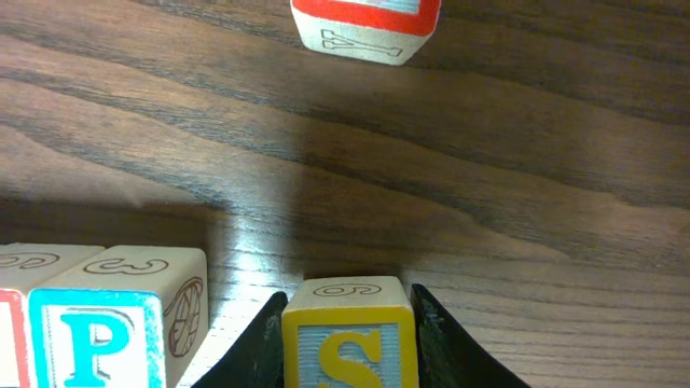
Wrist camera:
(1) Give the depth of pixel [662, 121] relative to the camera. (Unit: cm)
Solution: Maybe 10.5 cm.
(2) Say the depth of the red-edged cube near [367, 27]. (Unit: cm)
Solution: The camera is 7.1 cm from the red-edged cube near [367, 27].
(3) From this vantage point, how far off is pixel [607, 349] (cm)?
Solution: The camera is 11.7 cm from pixel [607, 349].
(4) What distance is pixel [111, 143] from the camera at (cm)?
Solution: Roughly 10.2 cm from the viewpoint.
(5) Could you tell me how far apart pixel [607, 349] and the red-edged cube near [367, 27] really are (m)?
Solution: About 0.129 m.
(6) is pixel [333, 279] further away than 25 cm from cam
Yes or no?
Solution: no
